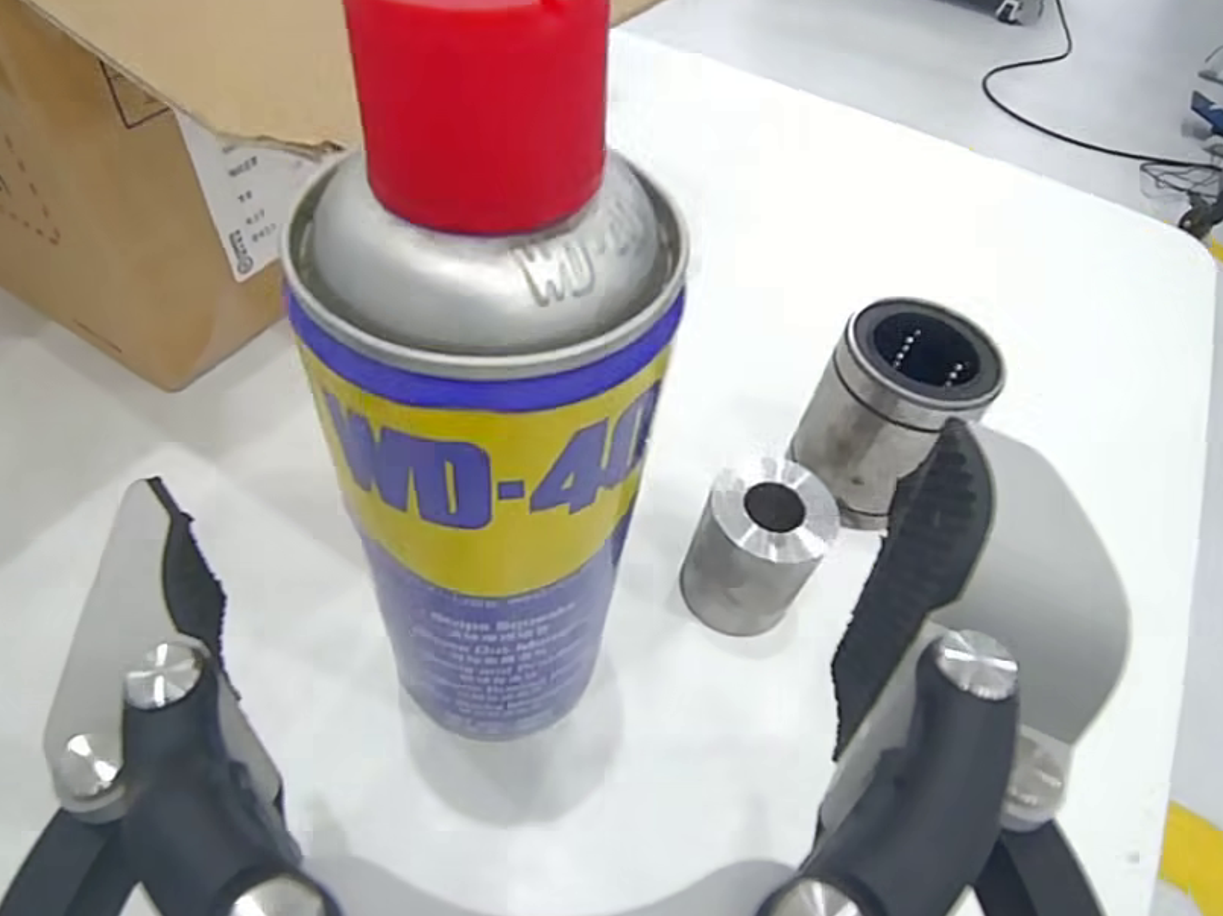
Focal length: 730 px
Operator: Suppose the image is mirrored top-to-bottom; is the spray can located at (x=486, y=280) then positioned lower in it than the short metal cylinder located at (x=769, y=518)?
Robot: Yes
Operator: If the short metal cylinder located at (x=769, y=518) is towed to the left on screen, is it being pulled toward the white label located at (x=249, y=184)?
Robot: Yes
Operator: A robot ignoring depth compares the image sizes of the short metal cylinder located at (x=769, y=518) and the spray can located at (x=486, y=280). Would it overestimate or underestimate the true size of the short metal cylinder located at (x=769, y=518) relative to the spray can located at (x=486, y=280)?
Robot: Underestimate
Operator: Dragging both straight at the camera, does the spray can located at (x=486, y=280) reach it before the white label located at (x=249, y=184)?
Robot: Yes
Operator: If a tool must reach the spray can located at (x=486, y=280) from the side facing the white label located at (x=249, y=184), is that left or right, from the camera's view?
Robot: Left
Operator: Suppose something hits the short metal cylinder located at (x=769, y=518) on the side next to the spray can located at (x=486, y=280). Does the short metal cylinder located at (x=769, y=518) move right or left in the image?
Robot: Right
